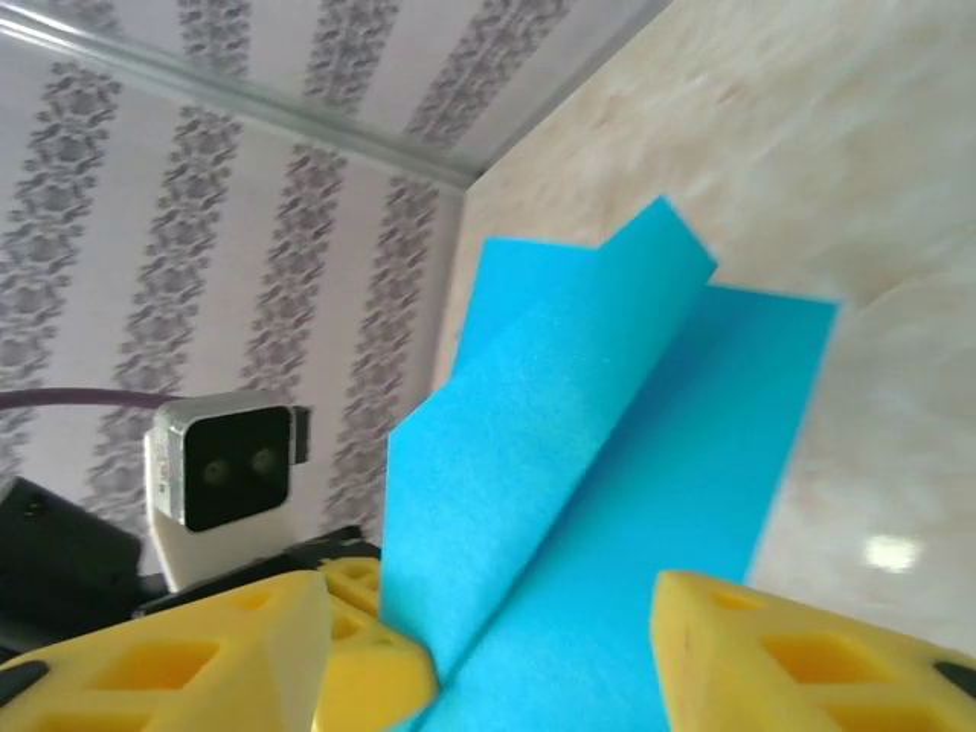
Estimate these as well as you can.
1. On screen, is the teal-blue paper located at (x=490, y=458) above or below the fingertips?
above
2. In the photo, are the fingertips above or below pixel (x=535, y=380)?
below
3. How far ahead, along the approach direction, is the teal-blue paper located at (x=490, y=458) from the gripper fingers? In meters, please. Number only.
0.053
